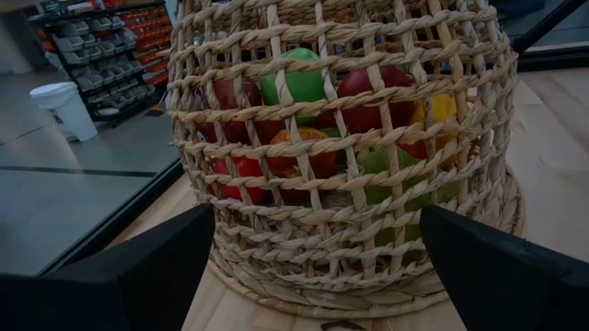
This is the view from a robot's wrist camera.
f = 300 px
Toward the red round fruit seen at (x=248, y=169), the basket seen at (x=401, y=95) must move in the image in this vertical direction: down.
direction to move the basket seen at (x=401, y=95) to reach the red round fruit seen at (x=248, y=169), left or right: left
